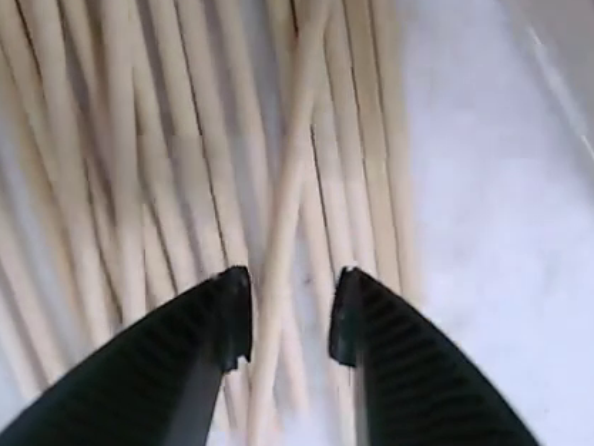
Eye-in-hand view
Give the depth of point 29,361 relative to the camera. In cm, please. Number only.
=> 17.3
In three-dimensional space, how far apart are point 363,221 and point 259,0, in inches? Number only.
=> 2.6
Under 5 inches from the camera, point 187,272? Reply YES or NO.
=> NO
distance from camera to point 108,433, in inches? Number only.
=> 3.4
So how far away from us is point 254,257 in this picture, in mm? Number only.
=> 178
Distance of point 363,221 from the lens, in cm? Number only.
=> 18.2
